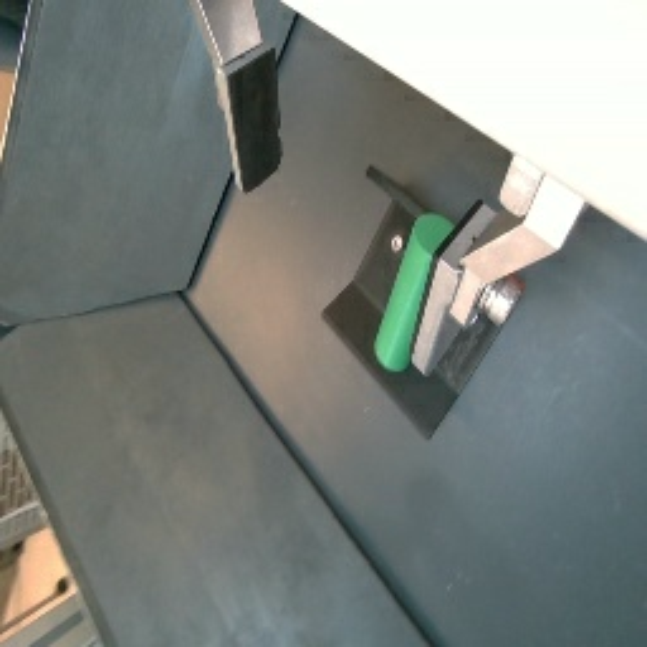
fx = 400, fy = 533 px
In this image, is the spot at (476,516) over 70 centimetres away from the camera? no
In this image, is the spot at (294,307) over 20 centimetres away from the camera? yes
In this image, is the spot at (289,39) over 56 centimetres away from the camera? no
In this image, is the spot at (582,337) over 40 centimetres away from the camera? no
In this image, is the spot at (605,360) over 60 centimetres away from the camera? no
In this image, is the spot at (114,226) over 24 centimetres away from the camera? yes
